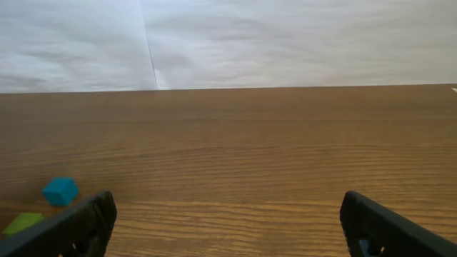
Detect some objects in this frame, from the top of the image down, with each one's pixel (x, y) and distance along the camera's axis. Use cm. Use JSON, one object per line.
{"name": "blue cube", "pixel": [59, 191], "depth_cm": 30.7}
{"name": "green block", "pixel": [23, 220], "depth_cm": 26.2}

